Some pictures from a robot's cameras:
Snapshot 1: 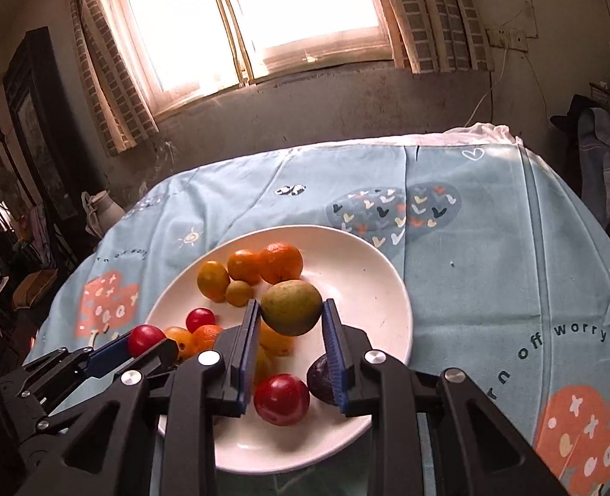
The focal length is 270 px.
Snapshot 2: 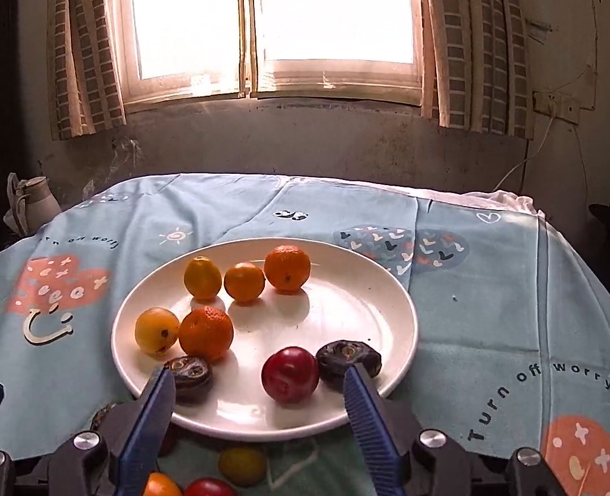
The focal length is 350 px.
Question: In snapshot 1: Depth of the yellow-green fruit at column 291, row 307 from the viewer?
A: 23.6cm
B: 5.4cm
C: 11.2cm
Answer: C: 11.2cm

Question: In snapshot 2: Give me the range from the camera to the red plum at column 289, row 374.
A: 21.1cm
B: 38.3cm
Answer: A: 21.1cm

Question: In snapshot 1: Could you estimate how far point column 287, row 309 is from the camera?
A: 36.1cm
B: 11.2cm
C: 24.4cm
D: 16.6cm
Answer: B: 11.2cm

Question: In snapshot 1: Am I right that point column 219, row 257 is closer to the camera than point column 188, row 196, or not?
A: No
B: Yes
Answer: B: Yes

